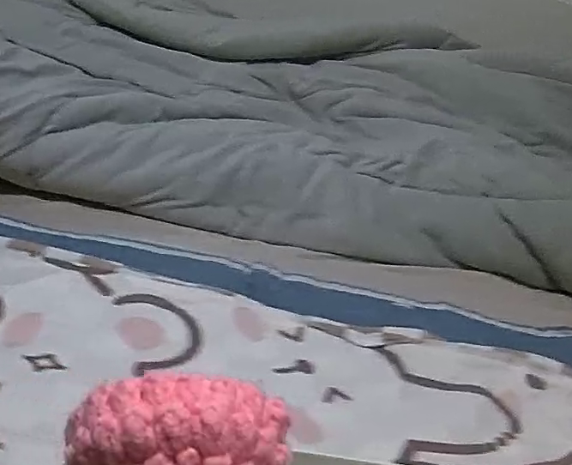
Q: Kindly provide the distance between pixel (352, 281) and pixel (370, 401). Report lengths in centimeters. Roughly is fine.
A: Just about 23 centimeters.
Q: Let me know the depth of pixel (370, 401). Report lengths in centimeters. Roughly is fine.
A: I'd estimate 54 centimeters.
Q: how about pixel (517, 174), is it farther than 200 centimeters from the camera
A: no
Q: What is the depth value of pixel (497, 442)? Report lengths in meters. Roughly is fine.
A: Around 0.53 meters.
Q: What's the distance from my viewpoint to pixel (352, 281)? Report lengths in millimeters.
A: Looks like 753 millimeters.
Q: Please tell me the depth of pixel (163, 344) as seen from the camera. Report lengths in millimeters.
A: Maybe 551 millimeters.
